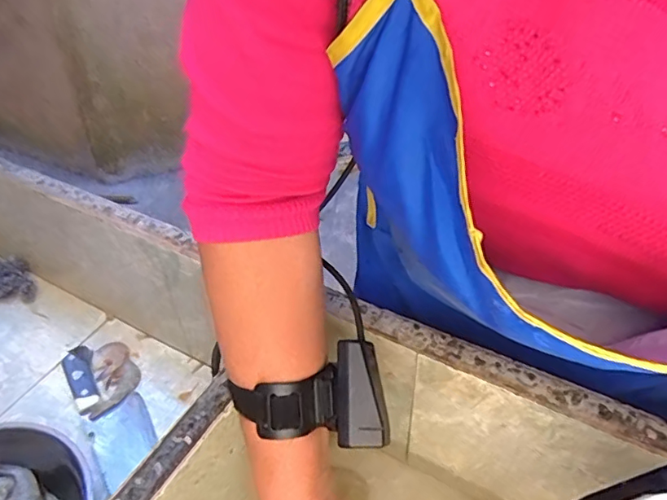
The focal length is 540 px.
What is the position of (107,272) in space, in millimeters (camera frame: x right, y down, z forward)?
(-283, 28, 664)

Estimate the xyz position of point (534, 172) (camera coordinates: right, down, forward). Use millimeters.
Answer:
(80, -31, 217)

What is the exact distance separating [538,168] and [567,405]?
238mm

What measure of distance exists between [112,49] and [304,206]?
5.788 ft

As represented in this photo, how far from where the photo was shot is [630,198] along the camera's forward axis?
0.660ft

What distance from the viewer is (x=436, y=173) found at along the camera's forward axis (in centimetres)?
23.4

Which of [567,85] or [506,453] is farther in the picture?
[506,453]

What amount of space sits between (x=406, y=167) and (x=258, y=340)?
0.154 meters

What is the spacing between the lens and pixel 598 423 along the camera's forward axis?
37.8 cm

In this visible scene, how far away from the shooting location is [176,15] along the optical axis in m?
1.923

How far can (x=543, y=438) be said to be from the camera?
0.410 meters

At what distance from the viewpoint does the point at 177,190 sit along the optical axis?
207.7cm

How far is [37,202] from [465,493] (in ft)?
1.914

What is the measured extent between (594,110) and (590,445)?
0.943ft

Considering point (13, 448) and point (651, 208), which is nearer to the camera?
point (651, 208)

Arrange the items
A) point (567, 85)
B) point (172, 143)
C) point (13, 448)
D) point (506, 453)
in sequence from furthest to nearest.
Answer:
point (172, 143)
point (13, 448)
point (506, 453)
point (567, 85)

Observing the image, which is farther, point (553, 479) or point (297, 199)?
point (553, 479)

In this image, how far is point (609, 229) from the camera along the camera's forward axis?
21.5 cm

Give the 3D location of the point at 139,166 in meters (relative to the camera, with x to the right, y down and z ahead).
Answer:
(-0.774, -0.333, 2.128)

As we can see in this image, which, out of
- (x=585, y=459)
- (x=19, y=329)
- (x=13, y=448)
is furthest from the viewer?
(x=19, y=329)

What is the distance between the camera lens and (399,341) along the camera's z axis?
43.6cm

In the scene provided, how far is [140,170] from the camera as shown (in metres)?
2.119

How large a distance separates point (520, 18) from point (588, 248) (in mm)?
98
